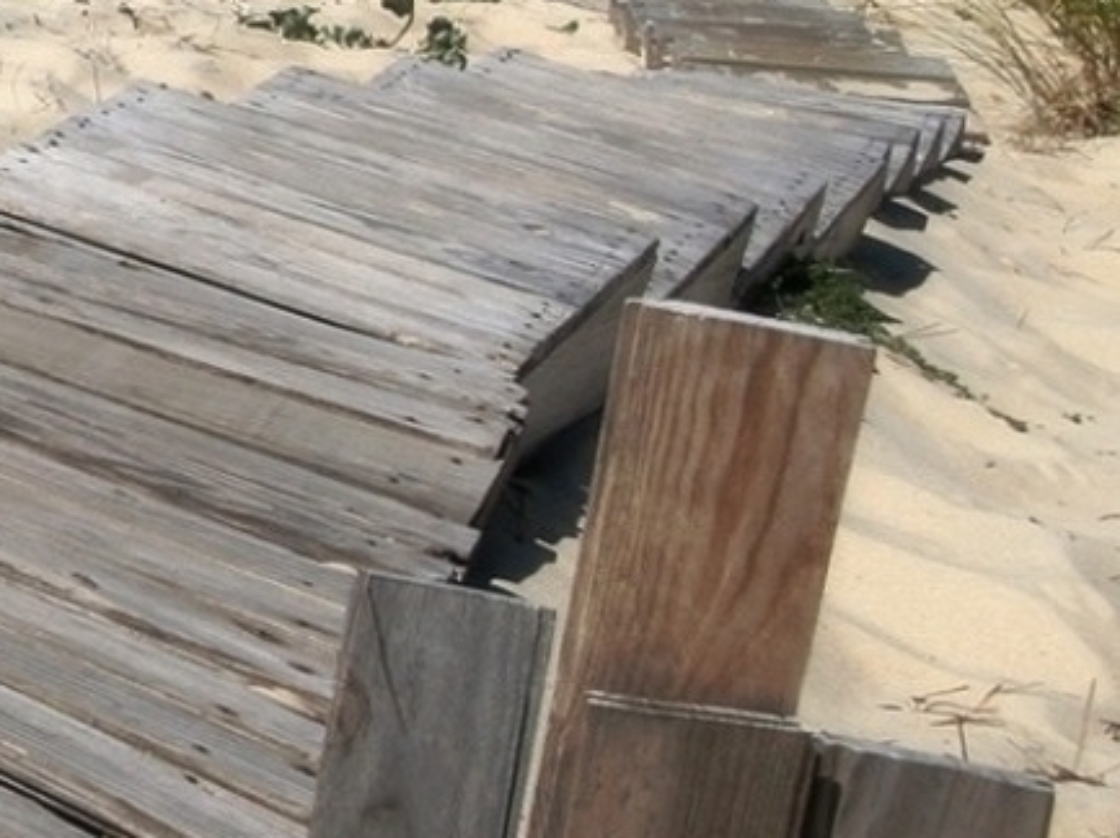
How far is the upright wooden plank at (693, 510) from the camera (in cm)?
193.1
